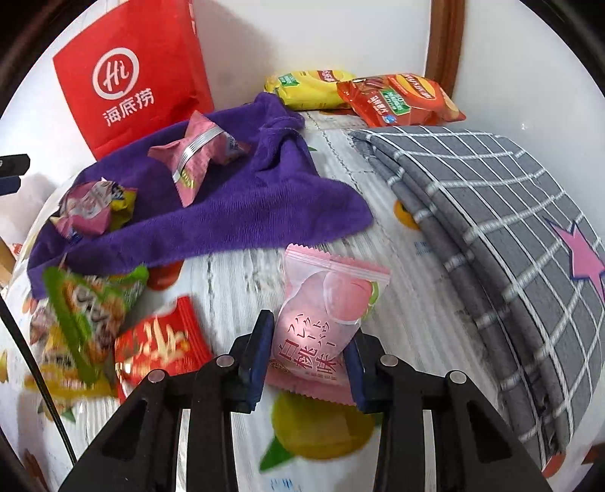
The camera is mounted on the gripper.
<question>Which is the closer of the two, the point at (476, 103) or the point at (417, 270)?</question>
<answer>The point at (417, 270).</answer>
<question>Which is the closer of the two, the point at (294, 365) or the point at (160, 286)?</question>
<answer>The point at (294, 365).</answer>
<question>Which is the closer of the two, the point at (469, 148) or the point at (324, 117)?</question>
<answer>The point at (469, 148).</answer>
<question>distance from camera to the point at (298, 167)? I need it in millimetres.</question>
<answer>About 161 mm.</answer>
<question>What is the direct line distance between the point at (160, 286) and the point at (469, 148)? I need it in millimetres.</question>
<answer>Approximately 323 mm.</answer>
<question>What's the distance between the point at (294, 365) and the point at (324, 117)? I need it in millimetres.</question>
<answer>Roughly 317 mm.</answer>
